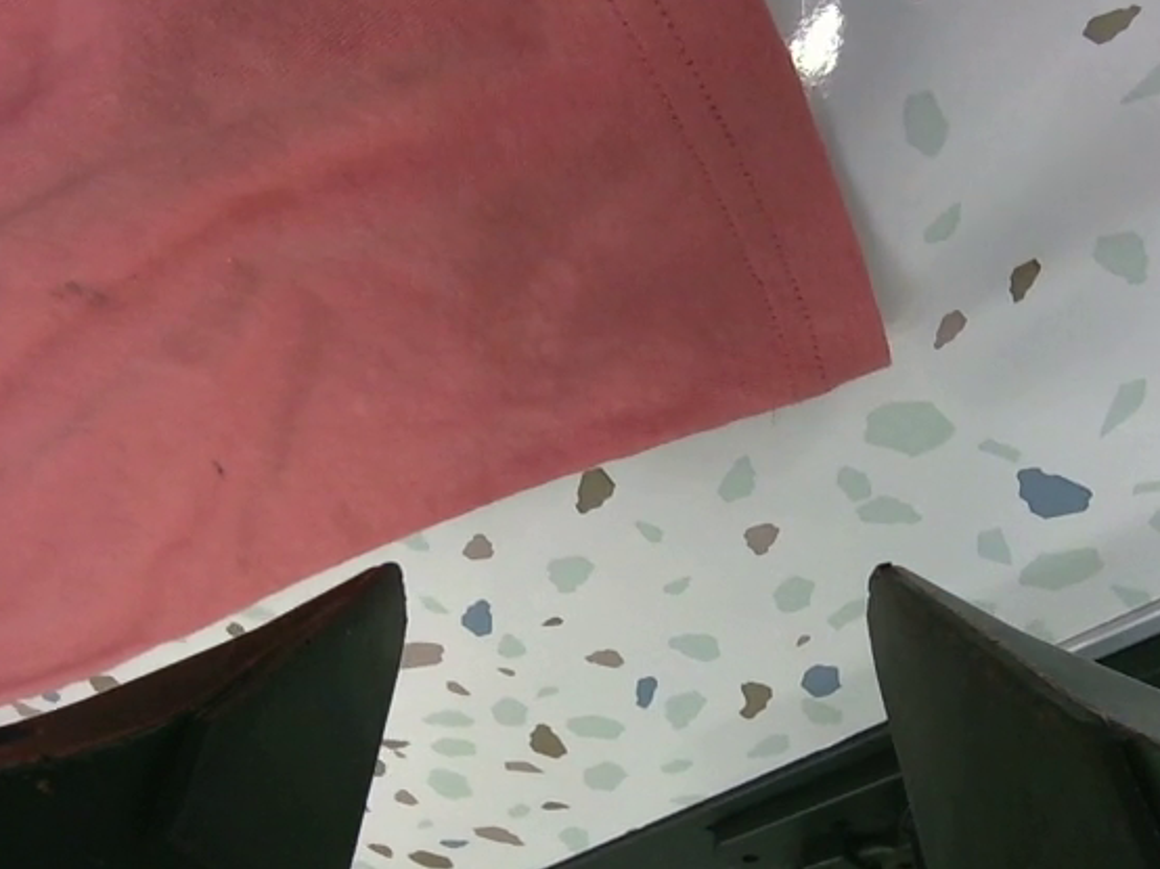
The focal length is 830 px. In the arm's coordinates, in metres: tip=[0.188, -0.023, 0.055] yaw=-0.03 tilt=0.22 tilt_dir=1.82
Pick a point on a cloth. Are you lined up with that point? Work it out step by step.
Cloth: pixel (340, 256)
Going straight down, the gripper lands at: (651, 427)
Gap right in the image ≈ -0.062 m
Gap up in the image ≈ 0.041 m
Image right, in the arm's axes = (cos(yaw), sin(yaw)) = (cos(-0.03), sin(-0.03)) = (1.000, -0.030)
Image up, in the arm's axes = (-sin(yaw), cos(yaw)) = (0.030, 1.000)
Move = gap right × image right + gap up × image up = -0.062 × (1.000, -0.030) + 0.041 × (0.030, 1.000) = (-0.061, 0.043) m
Target = tip + move = (0.188, -0.023) + (-0.061, 0.043) = (0.127, 0.020) m
Length of the move = √((-0.061)² + 0.043²) = 0.075 m
Lined up (within 0.02 m)? 0.075 ≥ 0.02, so no
